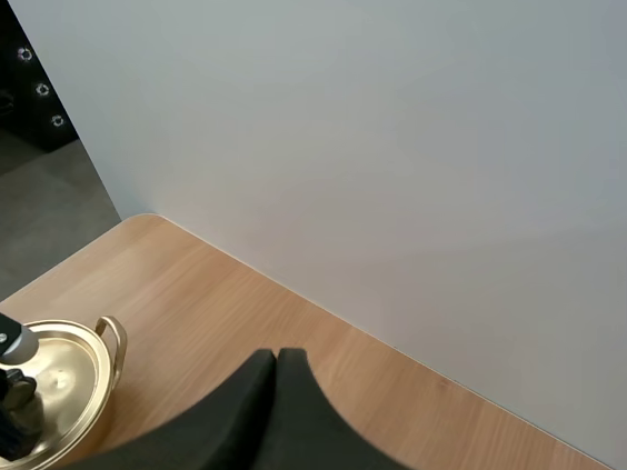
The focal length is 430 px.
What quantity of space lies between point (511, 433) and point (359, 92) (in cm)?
40.0

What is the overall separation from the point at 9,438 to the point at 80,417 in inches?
3.78

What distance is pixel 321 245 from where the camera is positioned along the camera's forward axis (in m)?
0.505

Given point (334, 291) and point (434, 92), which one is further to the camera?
point (334, 291)

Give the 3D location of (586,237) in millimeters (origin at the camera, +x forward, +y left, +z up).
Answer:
(304, -198, -2)

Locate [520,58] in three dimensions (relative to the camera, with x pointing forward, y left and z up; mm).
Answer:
(263, -128, 109)

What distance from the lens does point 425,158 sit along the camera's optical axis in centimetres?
34.8

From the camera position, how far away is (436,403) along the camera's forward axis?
49.0cm

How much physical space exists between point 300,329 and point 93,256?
34.7 centimetres

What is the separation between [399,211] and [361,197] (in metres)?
0.041

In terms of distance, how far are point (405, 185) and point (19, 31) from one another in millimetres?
2125

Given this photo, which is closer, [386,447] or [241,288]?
[386,447]

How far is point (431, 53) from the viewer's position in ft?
0.965

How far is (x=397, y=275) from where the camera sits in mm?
456

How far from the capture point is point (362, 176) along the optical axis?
40.0 cm

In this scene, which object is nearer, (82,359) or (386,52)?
(386,52)

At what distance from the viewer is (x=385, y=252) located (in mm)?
447

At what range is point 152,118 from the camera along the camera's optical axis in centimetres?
55.6

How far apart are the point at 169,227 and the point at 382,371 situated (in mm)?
414

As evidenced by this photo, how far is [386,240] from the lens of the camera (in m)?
0.434

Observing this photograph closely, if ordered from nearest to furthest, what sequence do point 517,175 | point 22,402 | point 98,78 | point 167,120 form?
point 517,175
point 22,402
point 167,120
point 98,78

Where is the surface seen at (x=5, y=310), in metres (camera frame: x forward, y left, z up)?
(0.592, 0.420, -0.103)

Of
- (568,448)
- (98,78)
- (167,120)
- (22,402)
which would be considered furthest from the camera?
(98,78)
